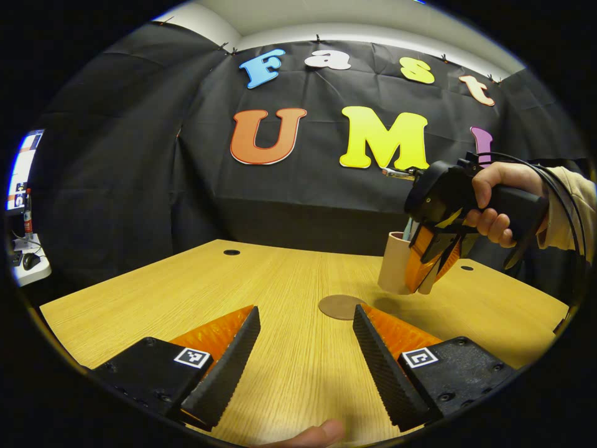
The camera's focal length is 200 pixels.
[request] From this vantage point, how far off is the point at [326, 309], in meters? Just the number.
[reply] 0.295
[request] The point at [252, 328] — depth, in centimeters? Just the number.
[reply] 12.2
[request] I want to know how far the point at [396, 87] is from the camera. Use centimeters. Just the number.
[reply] 59.7
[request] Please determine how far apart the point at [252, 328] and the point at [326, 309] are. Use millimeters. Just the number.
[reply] 204
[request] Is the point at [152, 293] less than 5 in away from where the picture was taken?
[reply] Nope.
